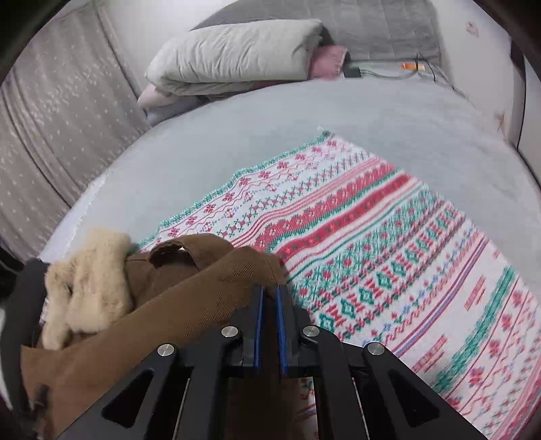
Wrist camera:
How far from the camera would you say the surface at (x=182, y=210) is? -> Close to 28.9 centimetres.
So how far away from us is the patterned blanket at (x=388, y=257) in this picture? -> Estimated at 15.5 centimetres.
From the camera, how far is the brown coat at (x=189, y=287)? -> Around 12.6 centimetres.
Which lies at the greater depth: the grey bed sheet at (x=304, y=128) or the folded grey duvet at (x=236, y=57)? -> My answer is the folded grey duvet.
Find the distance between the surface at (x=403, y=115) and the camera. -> Maybe 28.3 centimetres.
